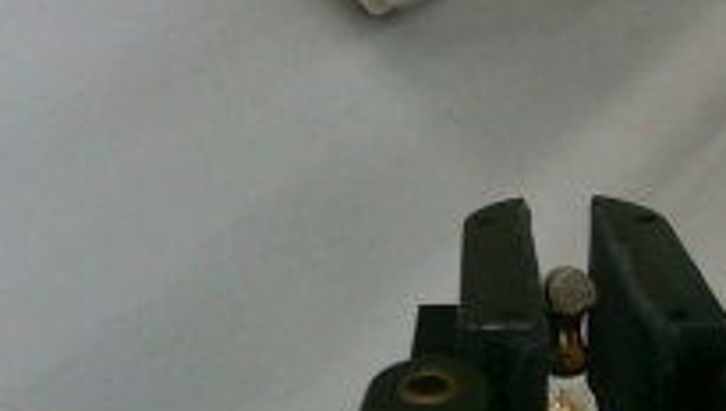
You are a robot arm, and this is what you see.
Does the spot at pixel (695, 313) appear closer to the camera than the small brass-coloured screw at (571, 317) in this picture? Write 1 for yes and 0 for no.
1
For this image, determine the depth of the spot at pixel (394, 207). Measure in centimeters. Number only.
22.1
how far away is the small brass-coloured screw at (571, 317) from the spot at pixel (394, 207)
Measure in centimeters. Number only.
12.8
